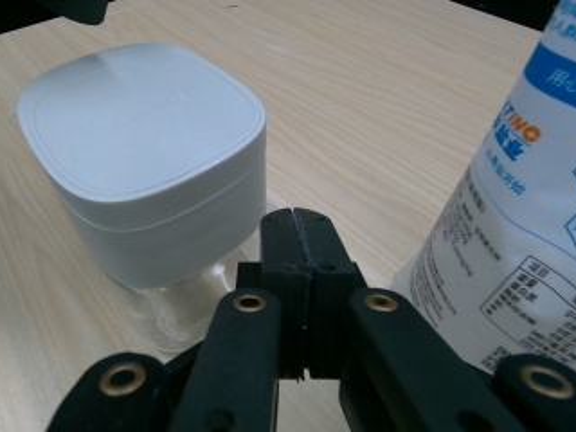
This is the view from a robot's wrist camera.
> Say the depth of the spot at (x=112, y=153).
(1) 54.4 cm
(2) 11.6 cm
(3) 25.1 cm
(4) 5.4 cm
2
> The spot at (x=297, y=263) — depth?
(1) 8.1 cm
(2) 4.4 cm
1
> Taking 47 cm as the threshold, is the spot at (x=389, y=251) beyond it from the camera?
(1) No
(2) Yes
1
